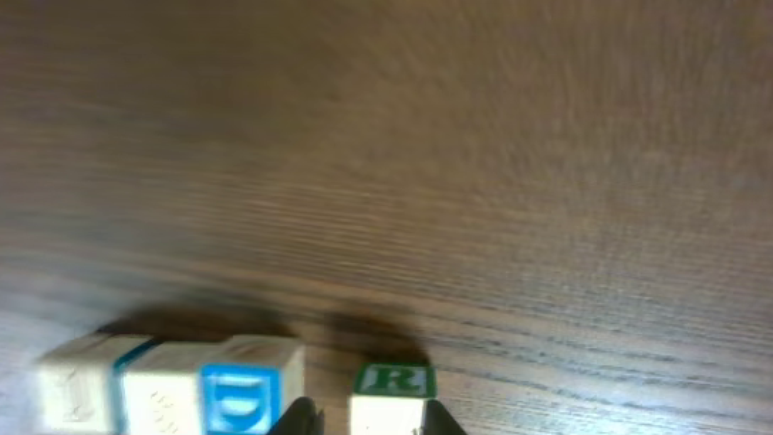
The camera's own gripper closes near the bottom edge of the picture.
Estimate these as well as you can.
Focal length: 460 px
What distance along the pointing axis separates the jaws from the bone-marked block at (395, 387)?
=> 6 centimetres
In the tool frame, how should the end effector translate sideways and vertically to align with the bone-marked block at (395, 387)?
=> right 1 centimetre and down 4 centimetres
